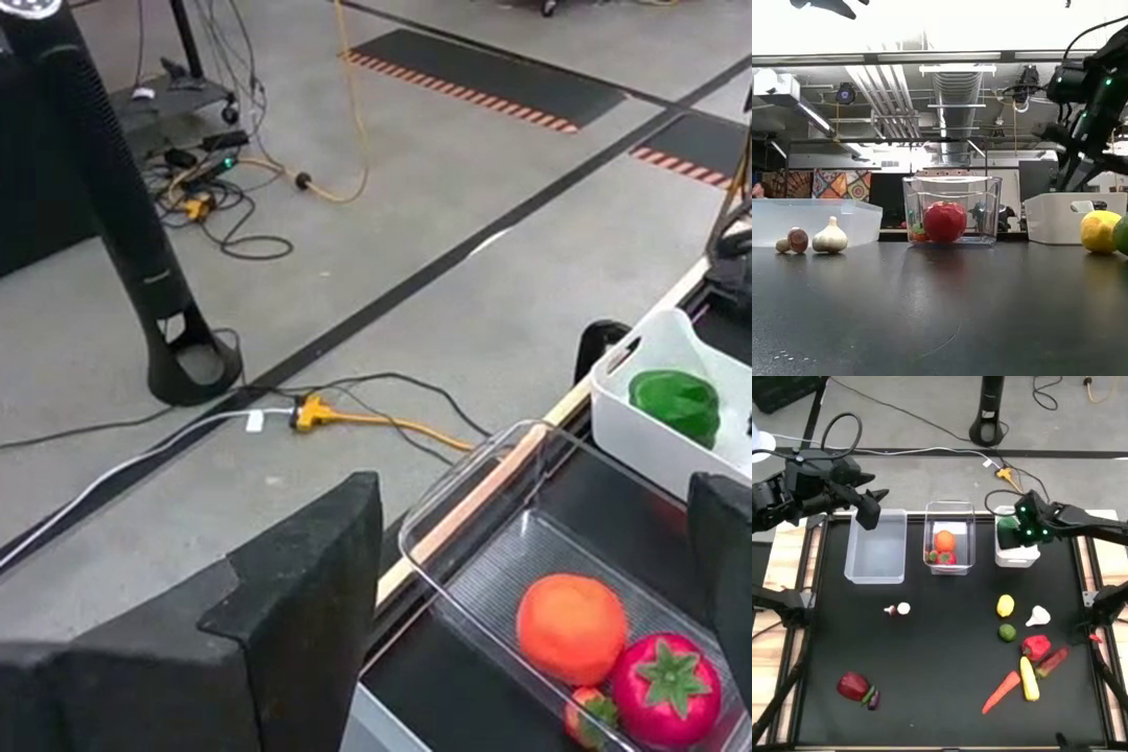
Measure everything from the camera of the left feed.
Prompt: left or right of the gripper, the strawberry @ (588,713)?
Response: right

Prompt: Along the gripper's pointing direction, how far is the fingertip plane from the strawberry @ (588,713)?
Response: 24.0 centimetres

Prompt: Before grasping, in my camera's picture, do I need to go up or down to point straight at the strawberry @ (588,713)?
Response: down

